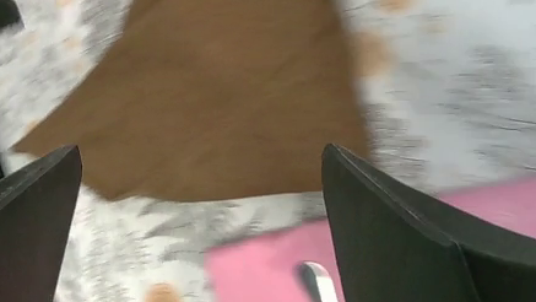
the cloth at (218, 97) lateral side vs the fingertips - right
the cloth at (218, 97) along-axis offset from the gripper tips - 0.144 meters
